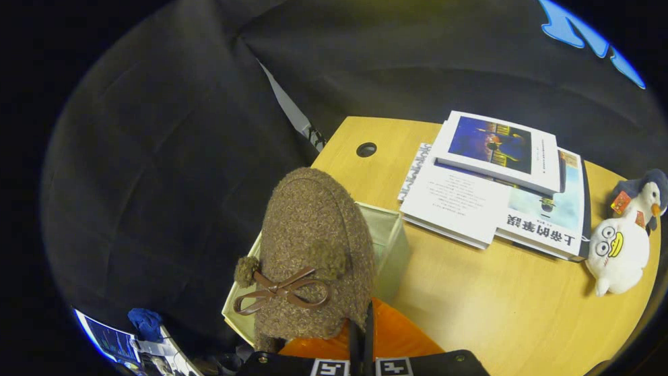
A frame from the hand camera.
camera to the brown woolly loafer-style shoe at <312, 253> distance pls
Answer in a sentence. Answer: In camera coordinates, the brown woolly loafer-style shoe at <312, 253> has a depth of 4.5 in.
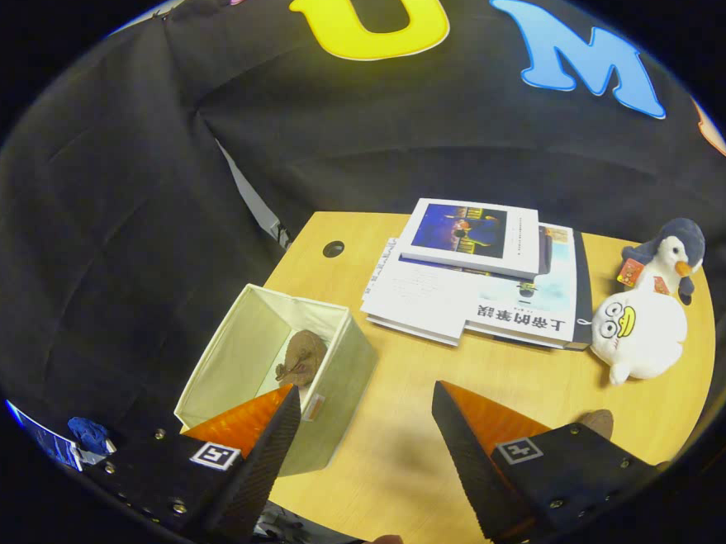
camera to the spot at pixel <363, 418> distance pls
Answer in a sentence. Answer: In camera coordinates, the spot at pixel <363, 418> has a depth of 14.8 in.
